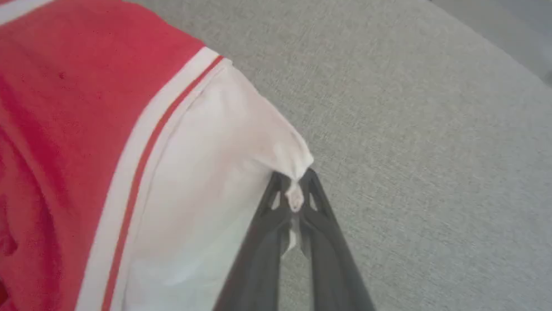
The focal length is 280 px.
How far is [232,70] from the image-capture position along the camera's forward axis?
0.498 ft

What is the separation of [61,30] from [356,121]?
16.9cm

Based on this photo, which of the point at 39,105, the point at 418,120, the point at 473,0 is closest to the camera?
the point at 39,105

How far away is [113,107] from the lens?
0.130 metres

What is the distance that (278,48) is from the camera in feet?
0.588

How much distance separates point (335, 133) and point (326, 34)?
74 millimetres

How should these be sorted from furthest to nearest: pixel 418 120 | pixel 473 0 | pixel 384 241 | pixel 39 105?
pixel 473 0 → pixel 418 120 → pixel 384 241 → pixel 39 105

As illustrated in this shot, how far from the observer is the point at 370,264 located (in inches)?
6.35

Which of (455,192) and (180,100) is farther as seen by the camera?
(455,192)

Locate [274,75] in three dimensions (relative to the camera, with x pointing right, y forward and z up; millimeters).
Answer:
(0, 174, 51)

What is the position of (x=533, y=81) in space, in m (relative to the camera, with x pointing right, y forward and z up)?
(0.236, 0.236, 0.068)

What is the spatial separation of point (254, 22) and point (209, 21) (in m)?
0.029

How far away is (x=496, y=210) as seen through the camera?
0.622ft

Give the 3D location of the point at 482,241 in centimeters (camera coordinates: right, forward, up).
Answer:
(14.1, 18.2, -5.9)

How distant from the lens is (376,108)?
0.608 ft

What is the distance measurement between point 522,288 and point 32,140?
0.302 metres

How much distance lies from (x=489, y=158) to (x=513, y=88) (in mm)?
81

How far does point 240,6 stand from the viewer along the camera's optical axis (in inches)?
7.10

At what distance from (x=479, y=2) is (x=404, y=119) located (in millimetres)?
850

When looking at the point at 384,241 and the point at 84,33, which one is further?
the point at 384,241

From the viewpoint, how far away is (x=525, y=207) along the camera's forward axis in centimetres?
19.7

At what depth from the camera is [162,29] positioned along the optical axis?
0.481ft

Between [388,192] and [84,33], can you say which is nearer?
[84,33]
